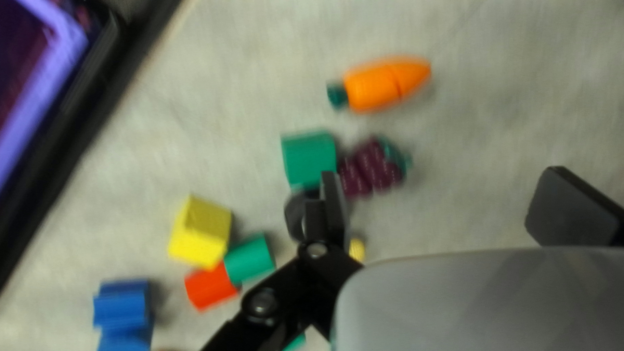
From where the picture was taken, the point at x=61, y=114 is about 22.1 centimeters away.
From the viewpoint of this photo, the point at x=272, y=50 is 25.0 centimeters away.
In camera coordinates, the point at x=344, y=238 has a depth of 11.4 centimeters.
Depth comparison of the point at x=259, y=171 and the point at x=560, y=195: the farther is the point at x=259, y=171.
